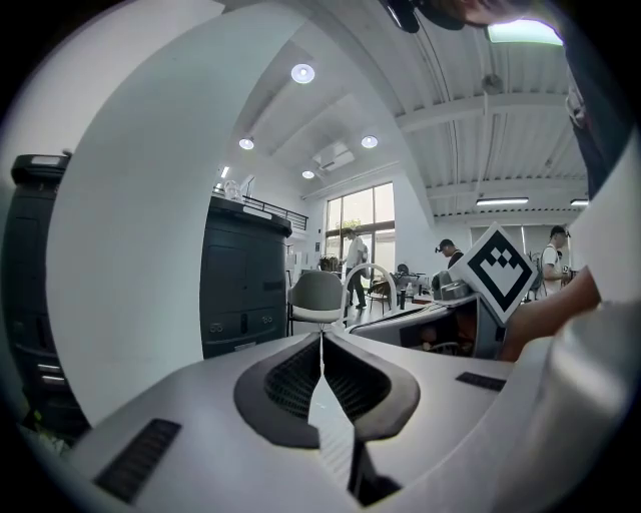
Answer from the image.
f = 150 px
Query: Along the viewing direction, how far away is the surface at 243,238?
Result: 57.6 centimetres
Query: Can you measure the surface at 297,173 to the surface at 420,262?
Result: 632.5 centimetres
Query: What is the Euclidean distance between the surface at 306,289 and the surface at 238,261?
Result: 52.7 centimetres
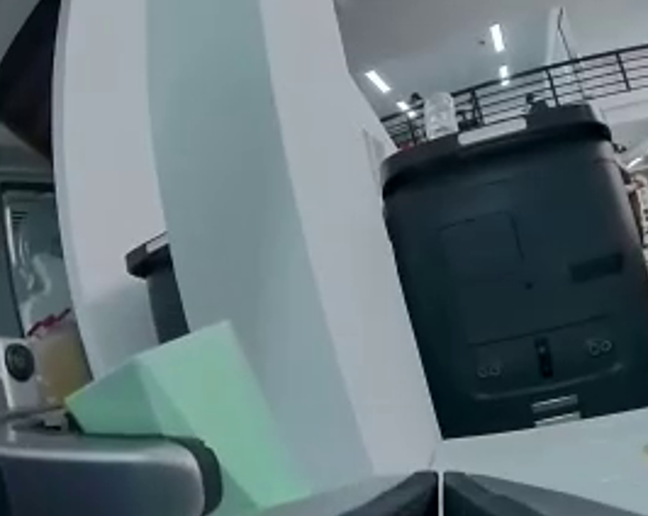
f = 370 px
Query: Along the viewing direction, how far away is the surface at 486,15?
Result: 509.0 centimetres
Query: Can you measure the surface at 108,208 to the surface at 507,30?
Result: 649.0 centimetres
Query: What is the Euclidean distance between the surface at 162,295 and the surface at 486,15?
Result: 651.7 centimetres
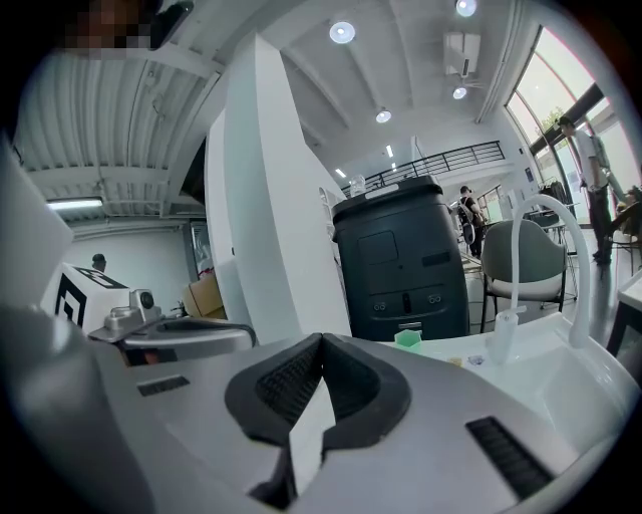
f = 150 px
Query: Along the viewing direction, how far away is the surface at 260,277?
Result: 36.8 centimetres
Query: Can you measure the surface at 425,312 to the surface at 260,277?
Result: 63.2 centimetres
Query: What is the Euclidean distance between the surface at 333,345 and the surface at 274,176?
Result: 38.4 centimetres
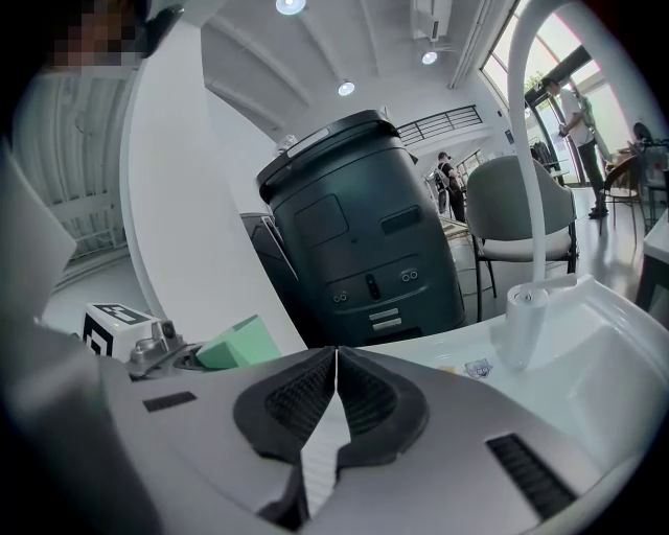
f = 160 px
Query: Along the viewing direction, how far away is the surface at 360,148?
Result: 38.9 centimetres
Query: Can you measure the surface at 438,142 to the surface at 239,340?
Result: 675.3 centimetres
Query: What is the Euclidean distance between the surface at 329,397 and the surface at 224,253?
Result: 32.5 centimetres
